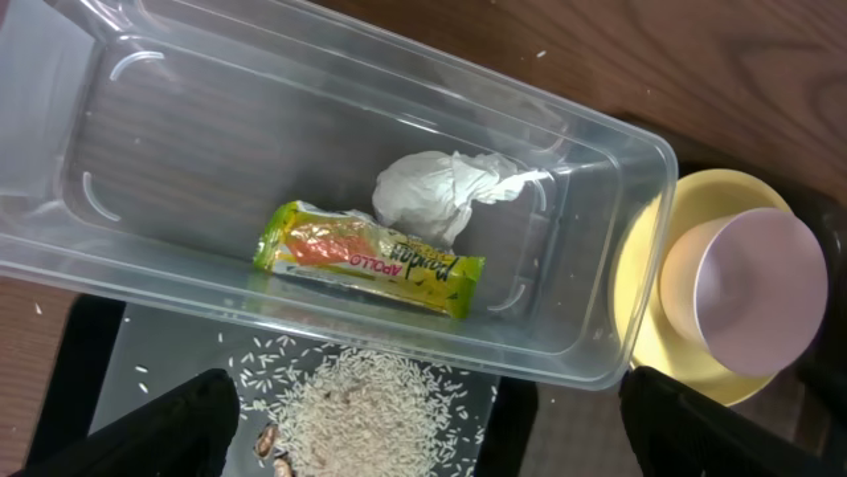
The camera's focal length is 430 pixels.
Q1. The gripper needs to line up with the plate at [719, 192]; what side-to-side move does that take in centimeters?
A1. 22.9 cm to the right

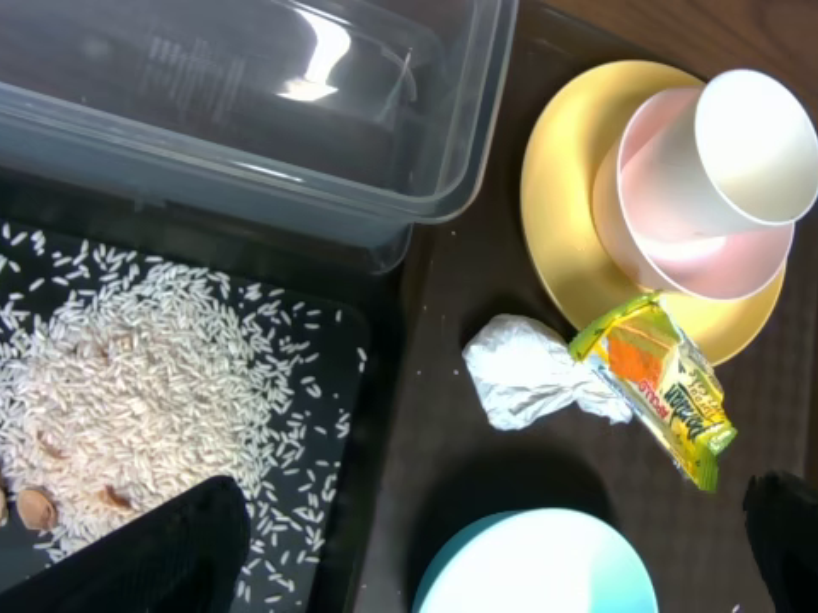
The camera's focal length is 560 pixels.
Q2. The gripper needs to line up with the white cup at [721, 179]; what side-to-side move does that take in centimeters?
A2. 10.9 cm to the right

